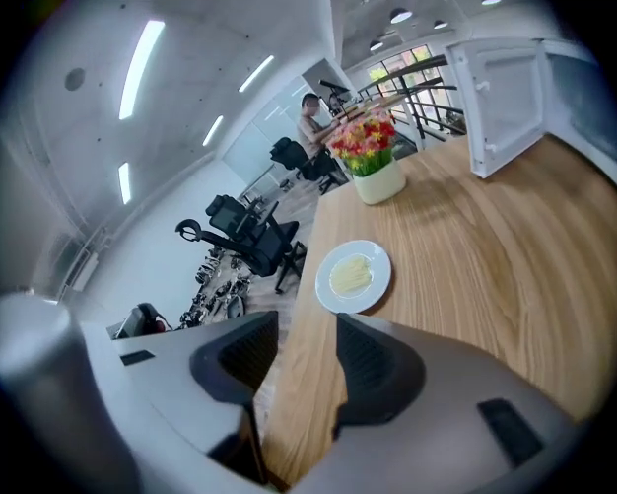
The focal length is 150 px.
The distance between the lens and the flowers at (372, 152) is 22.3 cm.
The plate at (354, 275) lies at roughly 27.9 cm from the camera.
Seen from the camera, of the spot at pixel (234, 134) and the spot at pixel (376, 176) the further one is the spot at pixel (234, 134).
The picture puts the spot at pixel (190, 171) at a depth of 406.1 cm.
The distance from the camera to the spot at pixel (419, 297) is 18.2 cm.
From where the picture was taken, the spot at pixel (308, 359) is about 23.1 cm away.
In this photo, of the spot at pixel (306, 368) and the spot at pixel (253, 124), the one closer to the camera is the spot at pixel (306, 368).
